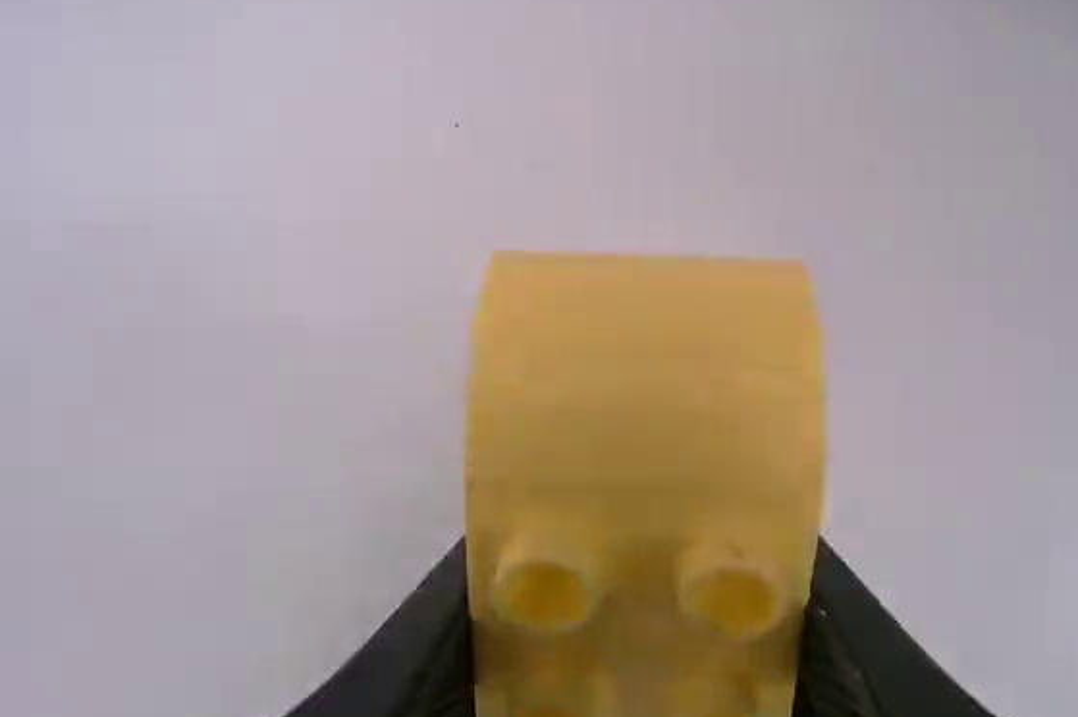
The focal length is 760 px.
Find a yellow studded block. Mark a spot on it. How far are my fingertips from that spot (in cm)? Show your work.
Where the fingertips would meet: at (637, 561), depth ≈ 9.5 cm
Yellow studded block: at (645, 407), depth ≈ 7.0 cm
Ahead = object depth − fingertip depth = 7.0 − 9.5 = -2.5 cm
Right of the fingertips ≈ 0.1 cm
Down from the fingertips ≈ -2.4 cm
Total distance = √(ahead² + right² + down²) = √((-2.5)² + 0.1² + (-2.4)²) = 3.5 cm
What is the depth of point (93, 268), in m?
0.20
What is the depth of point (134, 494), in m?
0.19
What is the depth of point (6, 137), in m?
0.21
